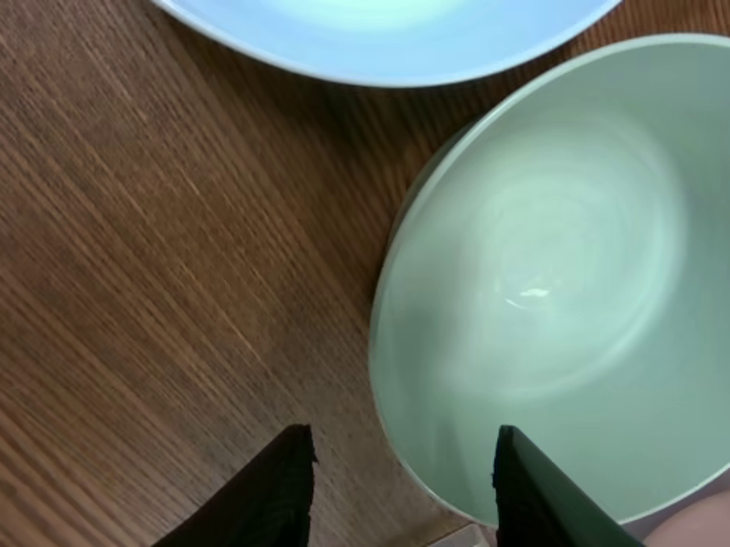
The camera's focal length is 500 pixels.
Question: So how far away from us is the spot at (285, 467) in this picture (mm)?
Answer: I'd estimate 77 millimeters.

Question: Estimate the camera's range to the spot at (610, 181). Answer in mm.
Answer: The depth is 135 millimeters.

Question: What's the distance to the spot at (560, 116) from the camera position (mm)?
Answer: About 122 millimeters from the camera.

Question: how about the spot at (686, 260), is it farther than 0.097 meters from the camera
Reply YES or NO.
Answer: YES.

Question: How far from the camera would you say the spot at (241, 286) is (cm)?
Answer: The camera is 13.9 centimeters from the spot at (241, 286).

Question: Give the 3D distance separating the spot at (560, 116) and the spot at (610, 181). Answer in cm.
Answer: About 2.8 centimeters apart.

